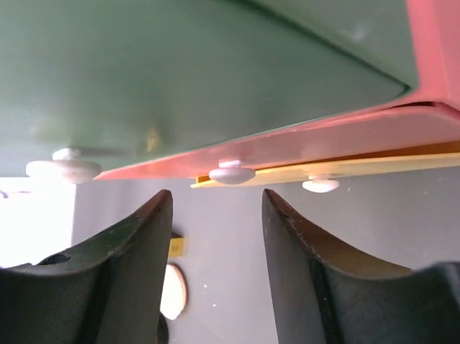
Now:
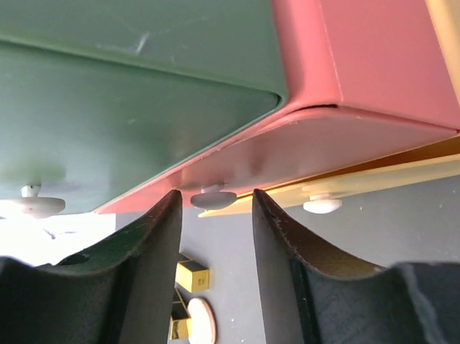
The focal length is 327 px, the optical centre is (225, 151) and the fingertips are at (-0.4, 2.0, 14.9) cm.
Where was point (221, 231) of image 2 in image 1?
[200, 202]
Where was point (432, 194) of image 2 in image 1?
[420, 182]
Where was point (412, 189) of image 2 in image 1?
[402, 176]
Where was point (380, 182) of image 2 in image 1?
[376, 168]
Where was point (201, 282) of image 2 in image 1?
[175, 250]
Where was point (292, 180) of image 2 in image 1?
[299, 161]
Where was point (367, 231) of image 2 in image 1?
[351, 211]
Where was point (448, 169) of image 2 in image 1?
[447, 162]
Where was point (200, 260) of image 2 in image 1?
[174, 229]
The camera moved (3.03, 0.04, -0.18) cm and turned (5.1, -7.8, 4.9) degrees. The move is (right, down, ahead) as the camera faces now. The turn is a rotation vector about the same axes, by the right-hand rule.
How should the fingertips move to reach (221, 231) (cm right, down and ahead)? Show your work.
In image 1: (200, 202)
Lens distortion: small
Without the rotation = (200, 202) rotated by (-5.1, 7.8, -4.9) degrees = (250, 232)
Disparity in x = 250 - 221 = 29 px
Pixels from centre = 250 - 225 = 25 px
Depth = (focal length * move right - pixels from centre * move ahead) / disparity = (327 * 3.03 - 25 * (-0.18)) / 29 = (990.81 - (-4.5)) / 29 = 995.31 / 29 = 34.3 cm
Right of the camera = (x - centre x) * depth / focal length = (221 - 225) * 34.3 / 327 = -0.4 cm
Down from the camera = (y - centre y) * depth / focal length = (231 - 151) * 34.3 / 327 = 8.4 cm
Offset = (right, down, depth) - fingertips = (-0.4, 8.4, 34.3) - (-0.4, 2.0, 14.9) = (0.0, 6.4, 19.4) cm
Between the fingers? no
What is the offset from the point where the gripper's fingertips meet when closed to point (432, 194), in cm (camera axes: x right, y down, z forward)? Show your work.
In image 1: (420, 182)
Lens distortion: small
Without the rotation = (420, 182) rotated by (-5.1, 7.8, -4.9) degrees = (492, 196)
Disparity in x = 492 - 432 = 60 px
Pixels from centre = 492 - 225 = 267 px
Depth = (focal length * move right - pixels from centre * move ahead) / disparity = (327 * 3.03 - 267 * (-0.18)) / 60 = (990.81 - (-48.06)) / 60 = 1038.87 / 60 = 17.3 cm
Right of the camera ~ 11.1 cm
Down from the camera ~ 2.3 cm
Offset = (right, down, depth) - fingertips = (11.1, 2.3, 17.3) - (-0.4, 2.0, 14.9) = (11.5, 0.3, 2.4) cm
Between the fingers? no
